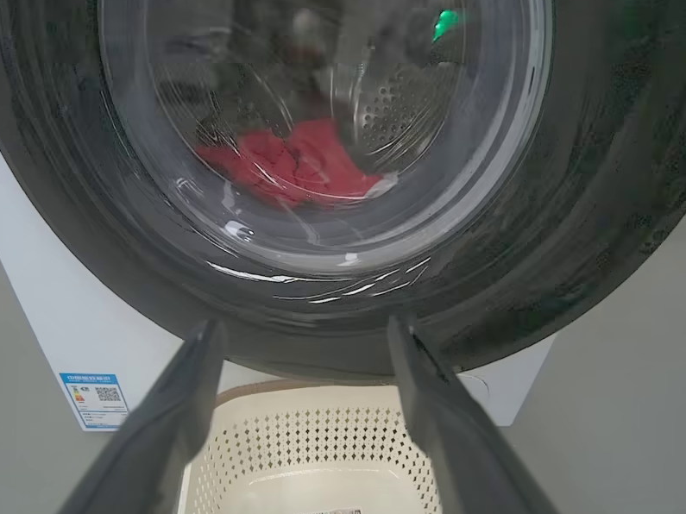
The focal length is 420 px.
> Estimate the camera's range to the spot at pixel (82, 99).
roughly 30.2 cm
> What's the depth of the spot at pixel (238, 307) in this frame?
roughly 39.1 cm
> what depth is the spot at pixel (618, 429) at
roughly 61.7 cm
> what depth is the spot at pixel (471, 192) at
roughly 37.2 cm
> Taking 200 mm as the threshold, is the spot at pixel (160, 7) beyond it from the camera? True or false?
true
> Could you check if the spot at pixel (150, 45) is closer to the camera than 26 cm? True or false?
false
